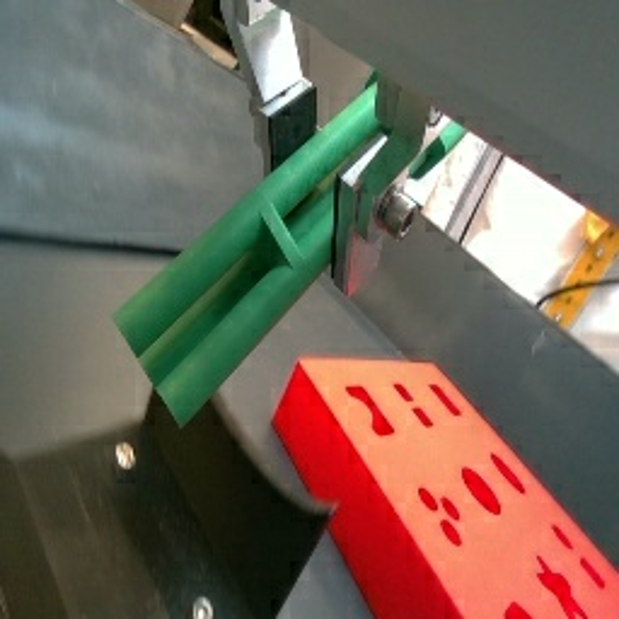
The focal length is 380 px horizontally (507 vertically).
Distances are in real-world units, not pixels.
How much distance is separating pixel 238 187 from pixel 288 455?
1.017 ft

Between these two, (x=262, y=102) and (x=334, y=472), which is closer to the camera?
(x=262, y=102)

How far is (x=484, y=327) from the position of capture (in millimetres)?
524

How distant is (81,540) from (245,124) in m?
0.463

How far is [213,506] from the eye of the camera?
0.200m

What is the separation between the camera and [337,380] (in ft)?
0.981

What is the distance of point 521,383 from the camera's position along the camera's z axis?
496 millimetres

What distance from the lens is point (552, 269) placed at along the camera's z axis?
0.547 meters

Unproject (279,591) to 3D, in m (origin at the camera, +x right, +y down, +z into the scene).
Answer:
(-0.011, 0.100, 0.178)

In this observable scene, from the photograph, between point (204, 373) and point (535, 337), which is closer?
point (204, 373)

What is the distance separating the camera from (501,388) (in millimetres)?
505

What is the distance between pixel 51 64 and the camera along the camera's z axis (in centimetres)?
33.4

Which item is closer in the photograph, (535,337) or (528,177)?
(535,337)

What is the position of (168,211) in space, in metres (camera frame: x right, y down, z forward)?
(-0.147, -0.080, 0.411)

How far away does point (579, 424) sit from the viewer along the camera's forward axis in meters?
0.462

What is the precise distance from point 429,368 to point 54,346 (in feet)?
1.187

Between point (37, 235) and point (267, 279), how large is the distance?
0.283 meters

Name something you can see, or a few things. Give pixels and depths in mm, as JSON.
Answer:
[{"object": "board", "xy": [446, 487], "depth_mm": 273}]
